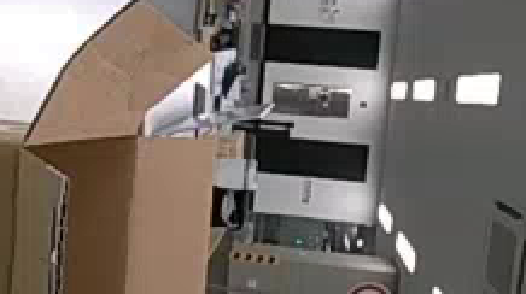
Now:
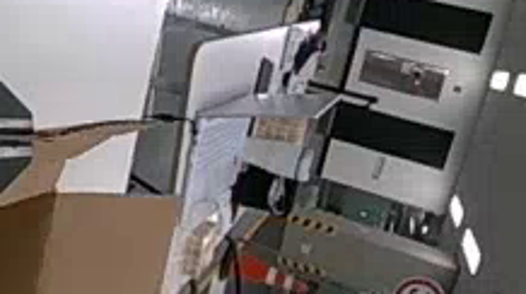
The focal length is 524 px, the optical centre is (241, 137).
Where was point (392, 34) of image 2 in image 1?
[294, 64]
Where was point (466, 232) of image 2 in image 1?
[399, 235]
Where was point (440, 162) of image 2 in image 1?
[361, 176]
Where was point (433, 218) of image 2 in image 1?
[365, 229]
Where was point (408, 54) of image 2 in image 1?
[313, 79]
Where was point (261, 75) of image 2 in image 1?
[197, 100]
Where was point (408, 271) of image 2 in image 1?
[353, 281]
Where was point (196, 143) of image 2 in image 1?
hidden
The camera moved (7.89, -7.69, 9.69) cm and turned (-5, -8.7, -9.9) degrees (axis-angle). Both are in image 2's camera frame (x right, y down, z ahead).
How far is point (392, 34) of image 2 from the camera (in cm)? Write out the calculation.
Match in image 1: (294, 64)
Lens distortion: small
With the camera's turn undone = (294, 64) rotated by (5, 8.7, 9.9) degrees = (394, 32)
Parallax in x = 394 - 392 = 2 px, too small to triangulate
Depth ≈ 995.9 cm
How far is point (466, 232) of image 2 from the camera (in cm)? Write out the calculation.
Match in image 1: (399, 235)
Lens distortion: small
With the camera's turn undone = (399, 235) rotated by (5, 8.7, 9.9) degrees = (471, 226)
Parallax in y = 226 - 232 = -6 px, too small to triangulate
Depth ≈ 781.8 cm
